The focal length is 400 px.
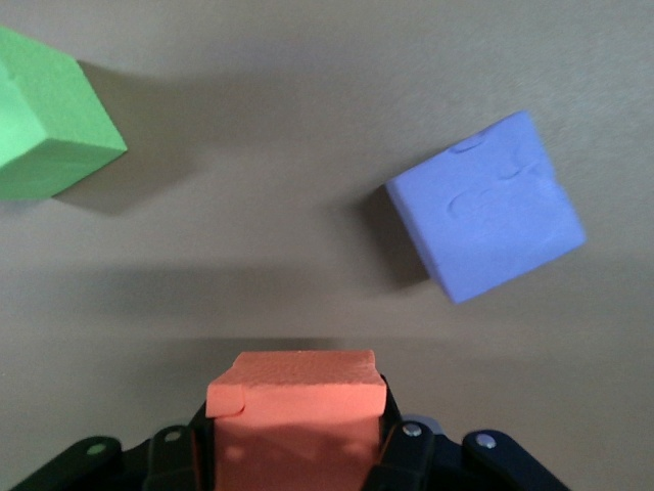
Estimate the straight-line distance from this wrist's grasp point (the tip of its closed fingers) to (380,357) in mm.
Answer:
77

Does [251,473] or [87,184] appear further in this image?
[87,184]

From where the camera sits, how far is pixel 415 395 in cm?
23.0

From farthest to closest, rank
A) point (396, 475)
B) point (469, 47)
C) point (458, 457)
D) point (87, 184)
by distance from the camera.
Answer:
1. point (87, 184)
2. point (469, 47)
3. point (458, 457)
4. point (396, 475)

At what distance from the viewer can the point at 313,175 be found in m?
0.221

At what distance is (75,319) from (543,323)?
0.278m

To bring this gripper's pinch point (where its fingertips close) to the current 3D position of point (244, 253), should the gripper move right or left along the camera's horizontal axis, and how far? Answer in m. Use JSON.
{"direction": "left", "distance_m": 0.038}

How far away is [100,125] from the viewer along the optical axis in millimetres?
212

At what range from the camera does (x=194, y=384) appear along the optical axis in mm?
242

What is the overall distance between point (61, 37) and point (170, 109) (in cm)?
7.5

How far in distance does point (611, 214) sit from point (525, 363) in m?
0.093

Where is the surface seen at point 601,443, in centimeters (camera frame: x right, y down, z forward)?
(15.5, 11.2, 22.3)

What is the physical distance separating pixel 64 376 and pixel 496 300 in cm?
26.8

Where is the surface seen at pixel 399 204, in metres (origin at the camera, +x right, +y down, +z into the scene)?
(0.030, -0.018, 0.170)

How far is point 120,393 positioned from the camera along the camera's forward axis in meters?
0.247

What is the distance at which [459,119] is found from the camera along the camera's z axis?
21.1 centimetres

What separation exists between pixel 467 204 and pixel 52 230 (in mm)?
237

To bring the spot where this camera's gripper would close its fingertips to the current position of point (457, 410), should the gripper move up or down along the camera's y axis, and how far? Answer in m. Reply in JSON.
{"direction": "down", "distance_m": 0.035}

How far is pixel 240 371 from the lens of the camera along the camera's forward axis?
0.455ft

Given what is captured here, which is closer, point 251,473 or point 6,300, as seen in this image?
point 251,473

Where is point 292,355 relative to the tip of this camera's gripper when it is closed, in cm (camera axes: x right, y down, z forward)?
(-0.4, -1.5, 0.0)

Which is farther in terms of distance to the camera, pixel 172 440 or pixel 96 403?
pixel 96 403

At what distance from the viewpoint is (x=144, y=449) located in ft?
0.371

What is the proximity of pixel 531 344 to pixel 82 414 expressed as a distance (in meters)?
0.279

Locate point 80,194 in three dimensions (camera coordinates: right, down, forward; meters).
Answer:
(-0.148, -0.031, 0.233)

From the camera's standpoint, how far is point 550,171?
153 millimetres

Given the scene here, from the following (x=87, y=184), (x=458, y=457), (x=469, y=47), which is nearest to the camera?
(x=458, y=457)
